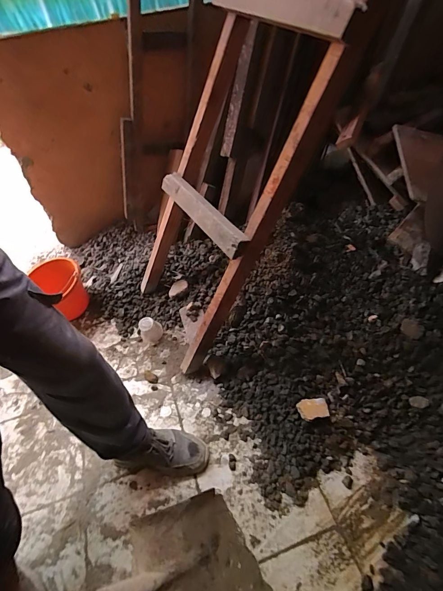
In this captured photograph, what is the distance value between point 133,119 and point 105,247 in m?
0.553

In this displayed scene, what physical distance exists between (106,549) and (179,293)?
780 mm

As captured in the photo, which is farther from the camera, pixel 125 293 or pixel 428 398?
pixel 125 293

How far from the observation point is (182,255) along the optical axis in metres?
1.327

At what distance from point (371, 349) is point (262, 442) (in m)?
0.410

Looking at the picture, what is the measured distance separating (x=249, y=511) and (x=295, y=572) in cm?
14.9

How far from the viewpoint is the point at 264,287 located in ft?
3.441

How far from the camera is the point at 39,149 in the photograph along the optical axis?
4.153ft

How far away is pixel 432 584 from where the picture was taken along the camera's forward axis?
2.112ft

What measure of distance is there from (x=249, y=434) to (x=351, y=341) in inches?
15.88

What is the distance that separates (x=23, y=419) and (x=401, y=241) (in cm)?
133.3

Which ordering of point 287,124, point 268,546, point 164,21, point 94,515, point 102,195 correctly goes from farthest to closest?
point 102,195
point 164,21
point 287,124
point 94,515
point 268,546

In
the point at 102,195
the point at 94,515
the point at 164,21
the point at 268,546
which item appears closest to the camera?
the point at 268,546

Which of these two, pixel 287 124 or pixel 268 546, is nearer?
pixel 268 546

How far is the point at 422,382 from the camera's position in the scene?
2.813 ft

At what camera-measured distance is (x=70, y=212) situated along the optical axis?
4.672 ft

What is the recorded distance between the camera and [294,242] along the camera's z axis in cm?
103.7

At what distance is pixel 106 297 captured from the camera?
129.4 cm

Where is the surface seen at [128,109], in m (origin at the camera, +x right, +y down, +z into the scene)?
(-0.344, -0.686, 1.174)

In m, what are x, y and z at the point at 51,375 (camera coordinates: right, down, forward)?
(-0.297, 0.139, 0.555)

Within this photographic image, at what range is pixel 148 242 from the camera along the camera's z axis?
1.408 m

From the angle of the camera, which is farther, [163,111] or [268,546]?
[163,111]

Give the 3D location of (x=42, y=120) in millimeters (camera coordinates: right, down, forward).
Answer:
(-683, -667, 1212)
